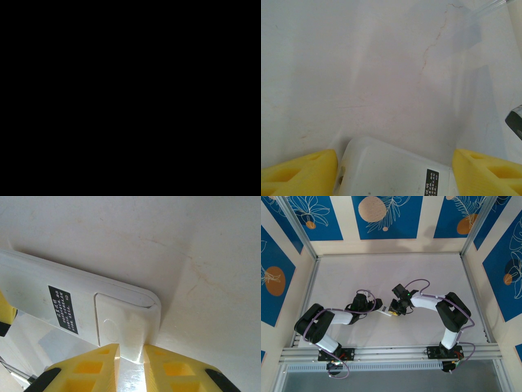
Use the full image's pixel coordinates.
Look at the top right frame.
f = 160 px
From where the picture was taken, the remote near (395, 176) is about 0.105 meters away.
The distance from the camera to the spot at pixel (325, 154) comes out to 0.082 meters.
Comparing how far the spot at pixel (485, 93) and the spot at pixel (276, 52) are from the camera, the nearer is the spot at pixel (276, 52).
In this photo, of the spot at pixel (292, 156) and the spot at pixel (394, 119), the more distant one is the spot at pixel (394, 119).
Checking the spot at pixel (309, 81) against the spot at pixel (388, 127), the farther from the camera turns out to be the spot at pixel (388, 127).
